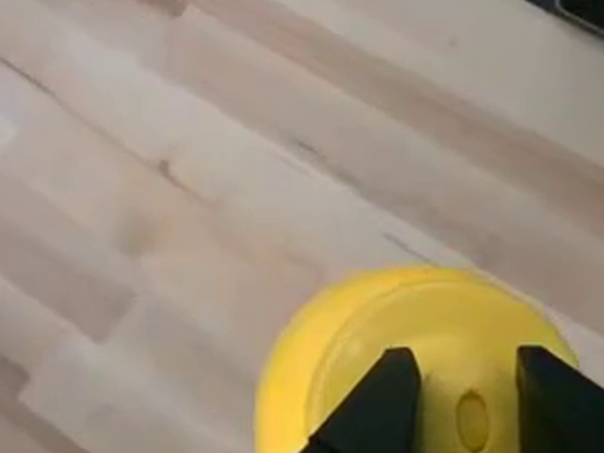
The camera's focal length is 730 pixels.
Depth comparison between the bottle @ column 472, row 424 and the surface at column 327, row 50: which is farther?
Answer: The surface at column 327, row 50.
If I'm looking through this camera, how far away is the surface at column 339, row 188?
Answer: Approximately 376mm.
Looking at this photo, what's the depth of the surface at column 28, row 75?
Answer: Approximately 432mm.
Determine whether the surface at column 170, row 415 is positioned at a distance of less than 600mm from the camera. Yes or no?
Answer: Yes.
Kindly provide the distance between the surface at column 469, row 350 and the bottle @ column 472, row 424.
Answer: Approximately 12mm.
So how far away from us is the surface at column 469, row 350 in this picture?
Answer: Approximately 107mm.
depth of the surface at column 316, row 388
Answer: Approximately 117mm.
